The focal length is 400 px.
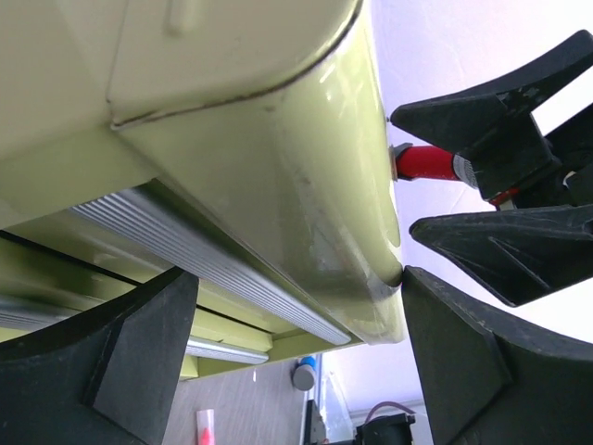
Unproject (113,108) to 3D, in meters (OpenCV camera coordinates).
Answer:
(-0.025, -0.015, 0.055)

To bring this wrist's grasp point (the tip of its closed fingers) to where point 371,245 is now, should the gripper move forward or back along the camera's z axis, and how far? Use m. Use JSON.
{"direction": "back", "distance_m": 0.045}

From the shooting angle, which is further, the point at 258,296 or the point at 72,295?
the point at 258,296

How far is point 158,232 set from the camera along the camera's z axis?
95 mm

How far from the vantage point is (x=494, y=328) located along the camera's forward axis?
0.085 metres

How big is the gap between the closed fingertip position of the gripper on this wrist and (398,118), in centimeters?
15.0

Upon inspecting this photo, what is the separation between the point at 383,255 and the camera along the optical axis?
0.116 metres

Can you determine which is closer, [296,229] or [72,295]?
[296,229]

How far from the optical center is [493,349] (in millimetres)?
77

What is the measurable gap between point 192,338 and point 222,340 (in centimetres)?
3.1

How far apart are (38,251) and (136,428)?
0.058m

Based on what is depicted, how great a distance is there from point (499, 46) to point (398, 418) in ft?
1.825

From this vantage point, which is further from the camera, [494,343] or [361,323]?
[361,323]

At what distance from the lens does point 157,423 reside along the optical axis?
11.2 cm

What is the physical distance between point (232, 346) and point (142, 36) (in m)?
0.216

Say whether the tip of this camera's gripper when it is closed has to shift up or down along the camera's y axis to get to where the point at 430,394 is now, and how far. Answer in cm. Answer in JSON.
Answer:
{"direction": "down", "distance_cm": 3.2}

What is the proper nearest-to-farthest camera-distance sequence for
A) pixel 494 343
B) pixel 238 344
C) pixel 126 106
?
pixel 126 106 < pixel 494 343 < pixel 238 344

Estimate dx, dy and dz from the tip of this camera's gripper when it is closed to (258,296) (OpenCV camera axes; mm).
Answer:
(-14, 9, 0)

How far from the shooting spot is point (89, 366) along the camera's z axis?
7.7cm

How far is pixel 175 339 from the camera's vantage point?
12.6 centimetres

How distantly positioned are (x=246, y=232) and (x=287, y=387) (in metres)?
0.512

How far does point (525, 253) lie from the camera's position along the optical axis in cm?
20.4

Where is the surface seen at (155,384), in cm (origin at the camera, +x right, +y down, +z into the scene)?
(-3.8, 4.4, 10.9)

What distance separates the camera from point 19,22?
0.063 metres

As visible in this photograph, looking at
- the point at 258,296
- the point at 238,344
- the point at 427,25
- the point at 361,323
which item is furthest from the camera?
the point at 427,25

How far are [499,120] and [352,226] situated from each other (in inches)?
8.48

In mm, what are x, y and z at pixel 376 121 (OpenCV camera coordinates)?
(16, -19, 77)
